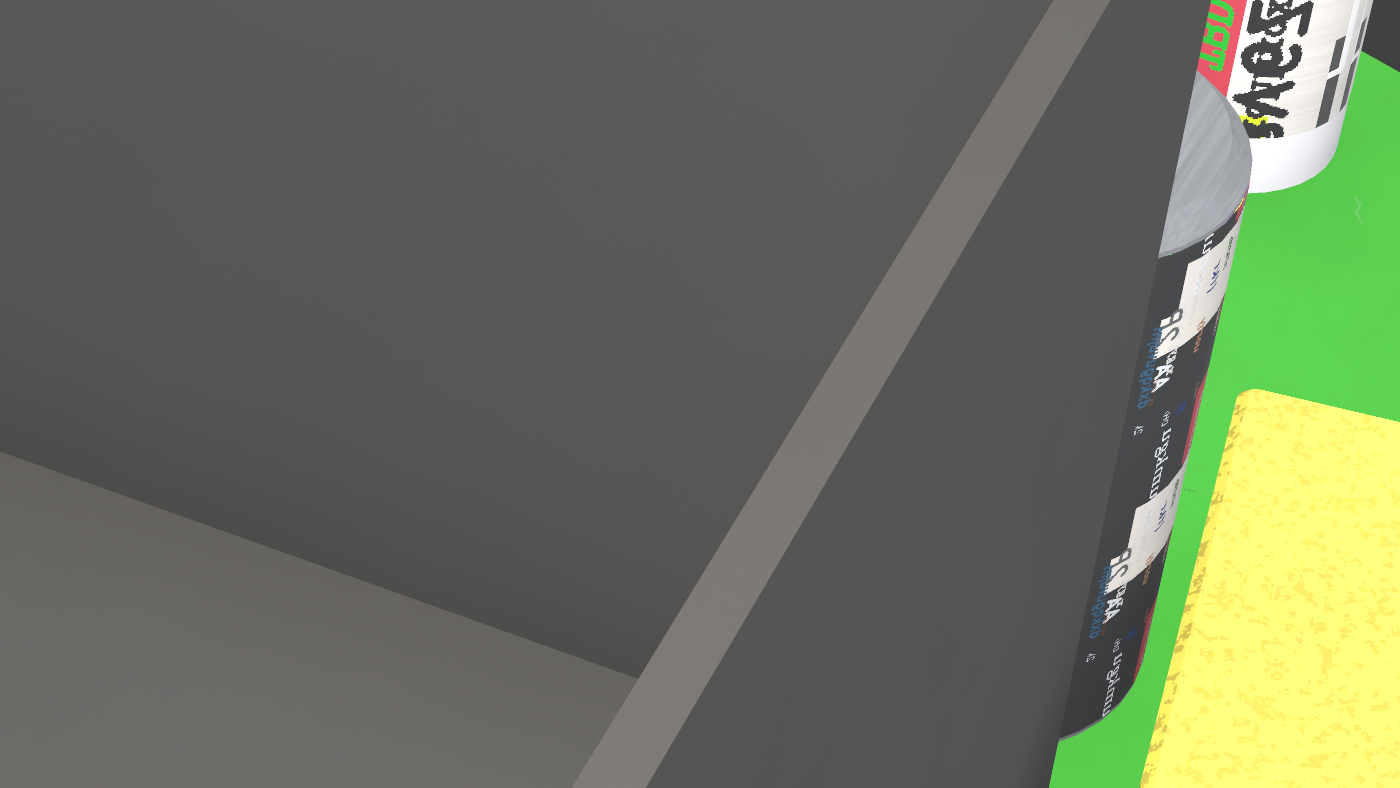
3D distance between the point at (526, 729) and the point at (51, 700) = 84 mm
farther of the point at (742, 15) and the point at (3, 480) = The point at (3, 480)
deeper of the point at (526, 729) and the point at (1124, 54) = The point at (526, 729)
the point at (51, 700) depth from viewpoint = 638 mm
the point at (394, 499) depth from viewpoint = 649 mm
